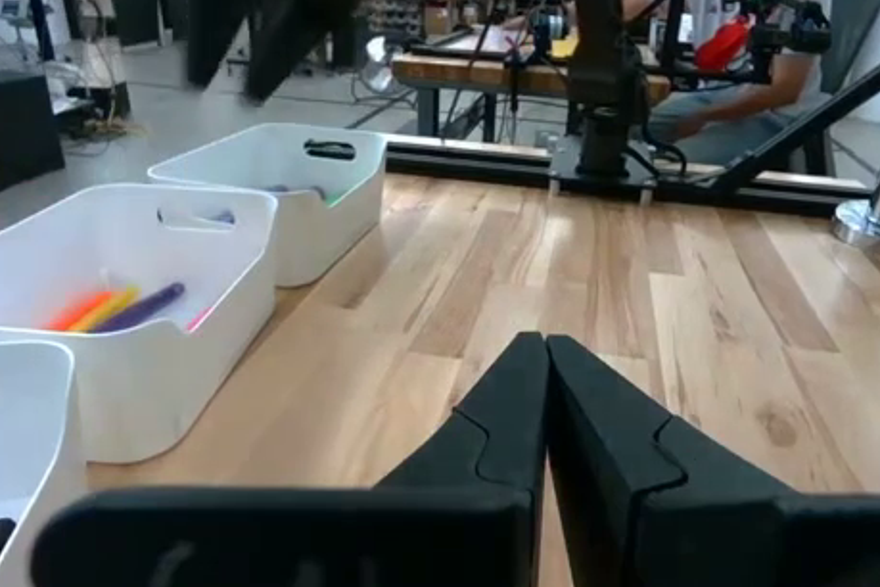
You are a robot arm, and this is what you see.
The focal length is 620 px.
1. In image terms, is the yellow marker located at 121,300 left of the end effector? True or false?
True.
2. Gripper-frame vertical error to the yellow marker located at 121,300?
Down 0.120 m.
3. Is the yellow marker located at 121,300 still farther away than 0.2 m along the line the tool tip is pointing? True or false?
True.
